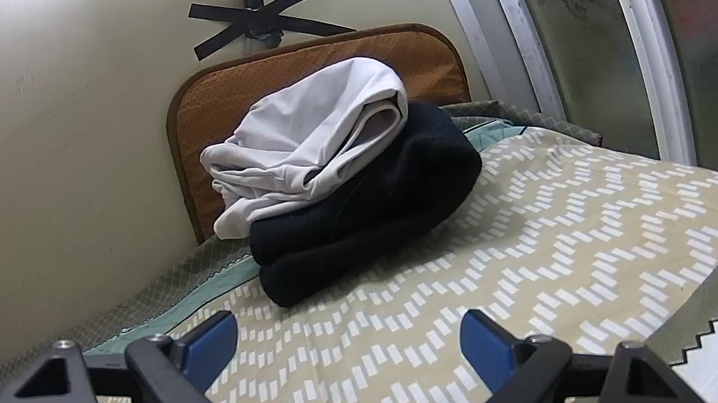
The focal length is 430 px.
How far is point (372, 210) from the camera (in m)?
0.282
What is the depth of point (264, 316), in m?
0.307
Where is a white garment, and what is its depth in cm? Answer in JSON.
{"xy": [316, 142], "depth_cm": 34.5}
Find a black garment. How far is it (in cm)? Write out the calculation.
Location: (424, 176)
Edges: (262, 286), (463, 134)
Apparent size = √((463 - 262)² + (286 - 134)²) = 252 px
Physical size ≈ 17.2 cm
Depth = focal length × physical size / apparent size = 430 × 17.2 / 252 = 29.3 cm
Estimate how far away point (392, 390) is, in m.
0.177
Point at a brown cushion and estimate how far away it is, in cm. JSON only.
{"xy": [208, 106], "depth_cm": 46.1}
